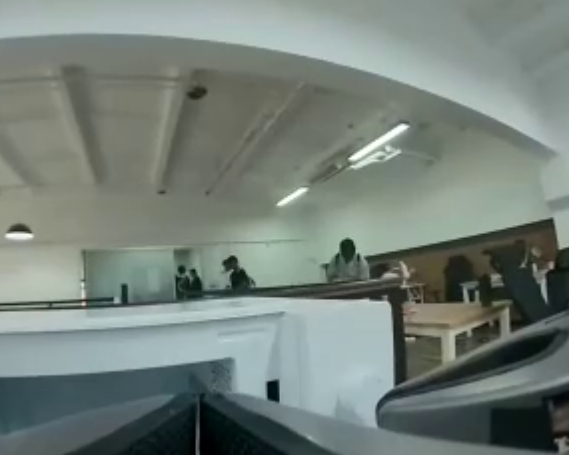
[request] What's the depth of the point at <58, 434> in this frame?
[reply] about 5.5 centimeters
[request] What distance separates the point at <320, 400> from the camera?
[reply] about 21.8 centimeters
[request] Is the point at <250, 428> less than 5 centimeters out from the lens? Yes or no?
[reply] no
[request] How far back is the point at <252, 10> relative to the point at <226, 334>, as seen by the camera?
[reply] about 121.9 centimeters
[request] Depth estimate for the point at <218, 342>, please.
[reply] about 21.6 centimeters
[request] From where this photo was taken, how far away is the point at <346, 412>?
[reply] about 21.8 centimeters
